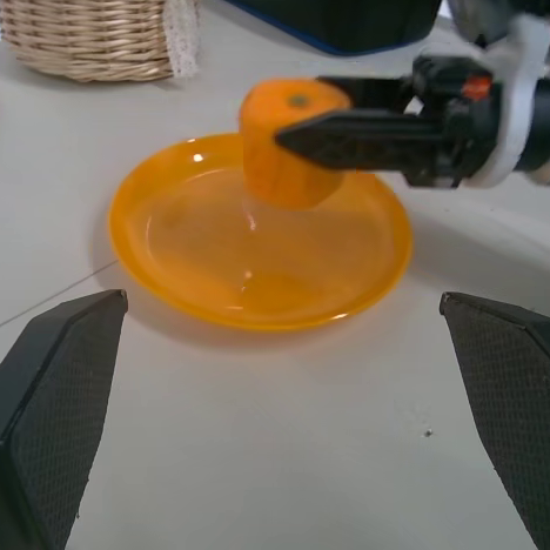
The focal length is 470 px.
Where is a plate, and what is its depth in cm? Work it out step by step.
Pixel: (161, 227)
Edges: (116, 195), (397, 282)
Size in the image = √((397 − 116)² + (282 − 195)²) = 294 px
Real size ≈ 17.9 cm
Depth = focal length × real size ÷ size in the image = 470 × 17.9 ÷ 294 = 28.6 cm
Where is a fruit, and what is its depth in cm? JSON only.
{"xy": [275, 174], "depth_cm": 23.9}
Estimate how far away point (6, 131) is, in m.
0.383
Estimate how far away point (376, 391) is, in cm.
22.7
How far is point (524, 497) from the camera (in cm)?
7.3
